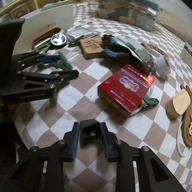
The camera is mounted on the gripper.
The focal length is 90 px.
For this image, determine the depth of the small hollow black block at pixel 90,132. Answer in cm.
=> 10.8 cm
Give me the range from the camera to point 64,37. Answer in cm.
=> 21.3 cm
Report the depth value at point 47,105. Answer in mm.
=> 134 mm
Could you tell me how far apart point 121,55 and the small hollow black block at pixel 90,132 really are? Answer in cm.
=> 13.2 cm
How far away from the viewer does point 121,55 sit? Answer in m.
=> 0.143 m
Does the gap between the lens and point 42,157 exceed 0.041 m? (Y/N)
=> Y
